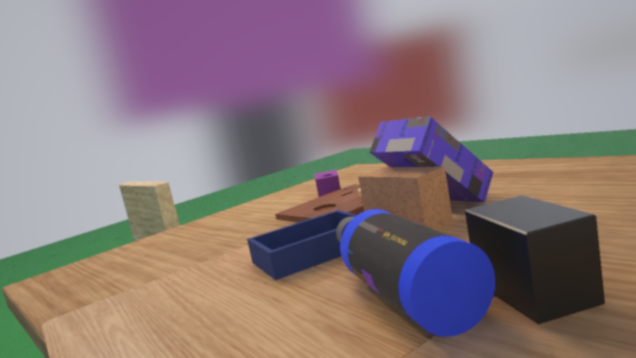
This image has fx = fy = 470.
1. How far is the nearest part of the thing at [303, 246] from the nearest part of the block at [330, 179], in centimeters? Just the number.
22.3
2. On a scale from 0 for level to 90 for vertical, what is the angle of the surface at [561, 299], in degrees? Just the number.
90
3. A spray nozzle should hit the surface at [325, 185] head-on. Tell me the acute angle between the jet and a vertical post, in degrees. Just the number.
90
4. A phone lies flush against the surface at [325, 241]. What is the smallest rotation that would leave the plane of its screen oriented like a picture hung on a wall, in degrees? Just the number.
1
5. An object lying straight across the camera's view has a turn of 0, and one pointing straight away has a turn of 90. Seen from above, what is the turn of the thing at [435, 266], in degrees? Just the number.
72
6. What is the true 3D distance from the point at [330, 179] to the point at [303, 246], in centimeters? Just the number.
32.6
